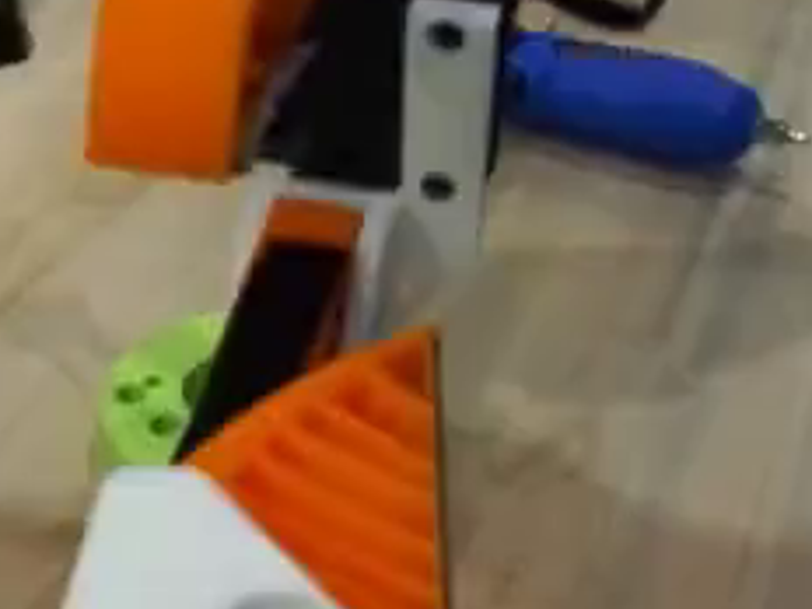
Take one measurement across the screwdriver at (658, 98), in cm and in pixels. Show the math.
Real size ~ 4.6 cm
Endpoints: (644, 158), (668, 56)
Size in the image = sqrt((668 - 644)**2 + (158 - 56)**2) = 105 px
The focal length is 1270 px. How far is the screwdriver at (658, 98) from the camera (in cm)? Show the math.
Distance = focal length * real size / size in the image = 1270 * 4.6 / 105 = 55.6 cm
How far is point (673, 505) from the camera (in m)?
0.40
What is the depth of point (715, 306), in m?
0.49
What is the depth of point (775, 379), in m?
0.45
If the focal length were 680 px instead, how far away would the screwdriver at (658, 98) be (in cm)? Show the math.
Distance = focal length * real size / size in the image = 680 * 4.6 / 105 = 29.8 cm
